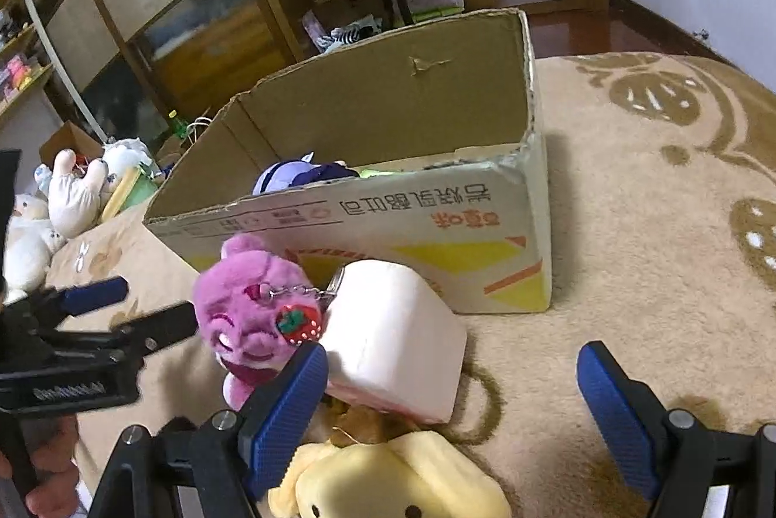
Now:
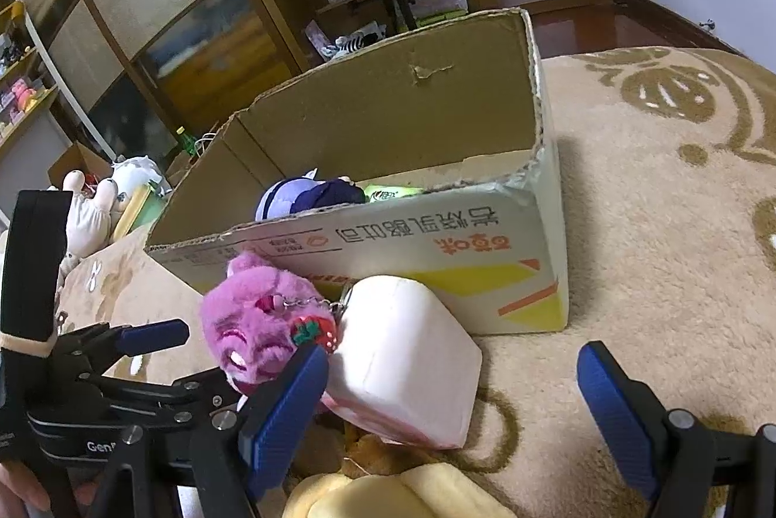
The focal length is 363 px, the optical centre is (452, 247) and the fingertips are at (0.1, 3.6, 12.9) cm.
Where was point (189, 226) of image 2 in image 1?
[188, 200]
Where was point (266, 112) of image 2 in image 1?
[267, 96]
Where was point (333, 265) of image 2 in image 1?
[332, 238]
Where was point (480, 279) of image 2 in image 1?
[470, 256]
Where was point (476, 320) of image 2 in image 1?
[463, 298]
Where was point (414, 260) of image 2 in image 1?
[410, 234]
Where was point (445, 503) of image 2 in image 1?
[432, 470]
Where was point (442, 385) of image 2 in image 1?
[430, 365]
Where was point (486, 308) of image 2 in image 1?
[473, 286]
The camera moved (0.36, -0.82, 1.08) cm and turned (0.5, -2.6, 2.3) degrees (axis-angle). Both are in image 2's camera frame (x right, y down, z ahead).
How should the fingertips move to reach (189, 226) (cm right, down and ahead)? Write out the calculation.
Match in image 1: (188, 200)
Lens distortion: too large to triangulate
Depth by eye: about 21.1 cm
Right of the camera: about -19.0 cm
Down from the camera: about -1.6 cm
From the fingertips = (right, down, depth) - fingertips = (-19.0, -1.6, 21.1) - (0.1, 3.6, 12.9) = (-19.1, -5.2, 8.2) cm
Between the fingers? no
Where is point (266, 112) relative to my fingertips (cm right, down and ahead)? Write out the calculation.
Match in image 1: (267, 96)
Lens distortion: too large to triangulate
Depth by eye: about 24.8 cm
Right of the camera: about -14.9 cm
Down from the camera: about -10.8 cm
From the fingertips = (right, down, depth) - fingertips = (-14.9, -10.8, 24.8) - (0.1, 3.6, 12.9) = (-15.0, -14.4, 11.9) cm
Between the fingers? no
